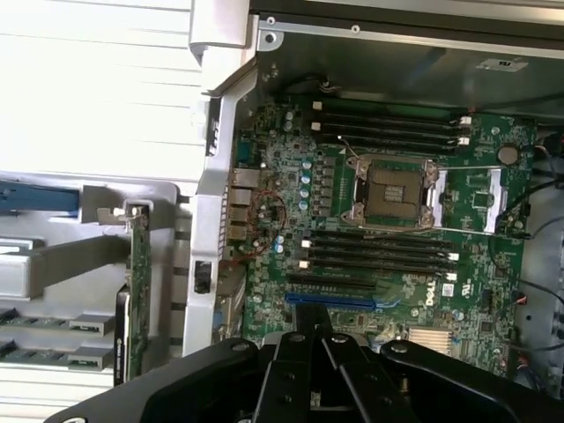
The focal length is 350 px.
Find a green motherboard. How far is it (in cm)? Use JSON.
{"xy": [368, 220], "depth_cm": 36.0}
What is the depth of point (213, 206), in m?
0.21
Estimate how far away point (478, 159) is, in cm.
36.1
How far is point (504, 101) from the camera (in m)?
0.32
